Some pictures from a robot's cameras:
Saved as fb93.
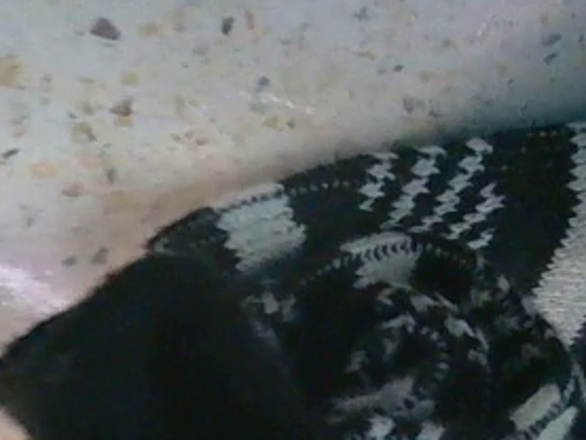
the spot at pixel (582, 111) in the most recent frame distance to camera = 4.8 inches.
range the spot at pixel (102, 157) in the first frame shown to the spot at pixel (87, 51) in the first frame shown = 0.5 inches.
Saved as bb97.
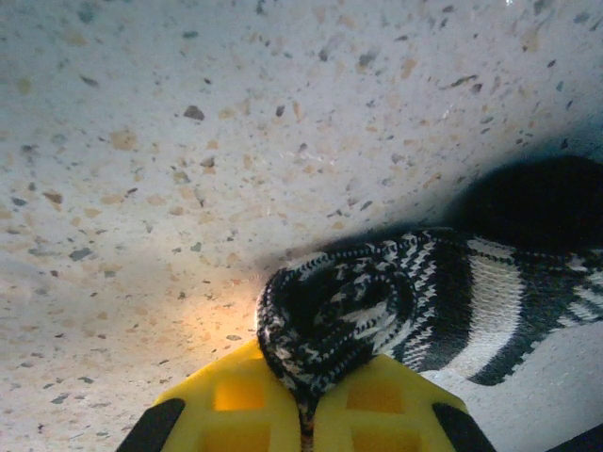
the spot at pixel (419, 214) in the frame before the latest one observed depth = 4.3 inches.
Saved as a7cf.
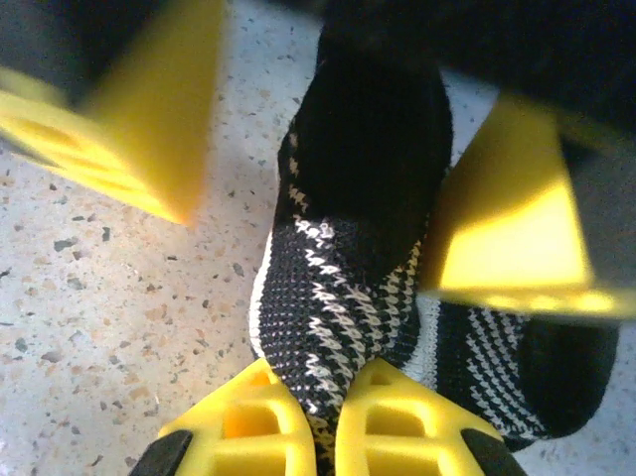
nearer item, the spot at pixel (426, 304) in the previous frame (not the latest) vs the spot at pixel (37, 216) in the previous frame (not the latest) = The spot at pixel (37, 216) in the previous frame (not the latest).
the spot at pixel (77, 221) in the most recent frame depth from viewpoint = 4.2 inches.
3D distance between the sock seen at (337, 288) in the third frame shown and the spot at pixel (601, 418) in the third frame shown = 5.7 inches.
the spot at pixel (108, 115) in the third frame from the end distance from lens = 3.8 inches.
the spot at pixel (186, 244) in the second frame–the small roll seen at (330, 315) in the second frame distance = 1.3 inches.
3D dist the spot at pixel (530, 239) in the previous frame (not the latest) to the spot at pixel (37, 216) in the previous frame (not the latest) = 3.9 inches.
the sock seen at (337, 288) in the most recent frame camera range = 3.1 inches.
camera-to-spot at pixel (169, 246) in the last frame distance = 4.5 inches.
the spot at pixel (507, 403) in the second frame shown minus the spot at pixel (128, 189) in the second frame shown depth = 7.7 inches.
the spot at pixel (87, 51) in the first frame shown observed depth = 3.6 inches.
